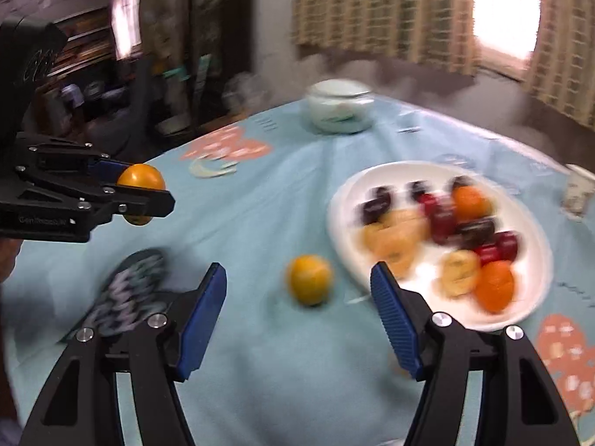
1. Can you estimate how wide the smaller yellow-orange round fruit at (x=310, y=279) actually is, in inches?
The smaller yellow-orange round fruit at (x=310, y=279): about 1.5 in.
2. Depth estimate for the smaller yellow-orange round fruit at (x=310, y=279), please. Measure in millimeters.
About 205 mm from the camera.
